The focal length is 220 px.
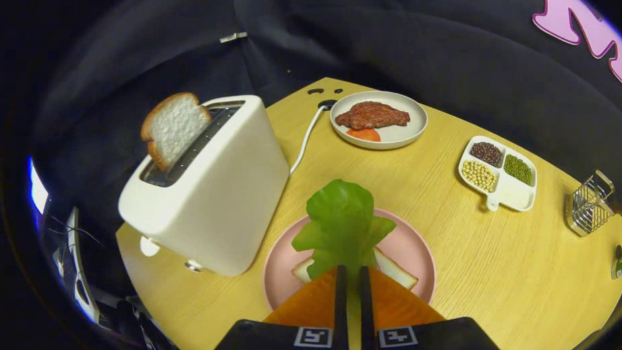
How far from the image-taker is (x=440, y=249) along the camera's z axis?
24.0 centimetres

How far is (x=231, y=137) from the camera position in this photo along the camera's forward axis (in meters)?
0.220

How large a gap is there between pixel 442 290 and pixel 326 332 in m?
0.229

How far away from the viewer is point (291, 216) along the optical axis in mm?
323

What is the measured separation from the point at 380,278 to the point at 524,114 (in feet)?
1.644

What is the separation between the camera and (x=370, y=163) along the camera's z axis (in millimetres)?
366

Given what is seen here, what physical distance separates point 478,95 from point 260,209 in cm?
51.1

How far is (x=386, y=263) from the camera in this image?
21.4 cm

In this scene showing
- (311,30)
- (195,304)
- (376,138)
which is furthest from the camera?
(311,30)

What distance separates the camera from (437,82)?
42.0cm

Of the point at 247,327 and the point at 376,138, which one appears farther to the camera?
the point at 376,138

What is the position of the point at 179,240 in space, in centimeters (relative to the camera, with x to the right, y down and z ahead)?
(-12.6, 6.6, 17.2)

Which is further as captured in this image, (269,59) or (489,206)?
(269,59)

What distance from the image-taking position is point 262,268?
10.91 inches

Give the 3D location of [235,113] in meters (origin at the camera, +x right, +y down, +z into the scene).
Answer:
(-0.090, -0.080, 0.238)

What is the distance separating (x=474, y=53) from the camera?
0.969 ft

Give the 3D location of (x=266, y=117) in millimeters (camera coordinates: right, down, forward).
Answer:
(-60, -86, 278)

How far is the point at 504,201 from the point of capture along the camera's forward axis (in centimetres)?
24.2

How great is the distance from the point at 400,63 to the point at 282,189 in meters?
0.448

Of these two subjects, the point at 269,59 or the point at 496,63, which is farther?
the point at 269,59

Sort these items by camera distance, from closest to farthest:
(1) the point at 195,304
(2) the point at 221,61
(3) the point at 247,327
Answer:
(3) the point at 247,327
(1) the point at 195,304
(2) the point at 221,61

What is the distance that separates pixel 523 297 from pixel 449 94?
1.657 ft

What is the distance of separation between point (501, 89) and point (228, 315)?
0.681 meters
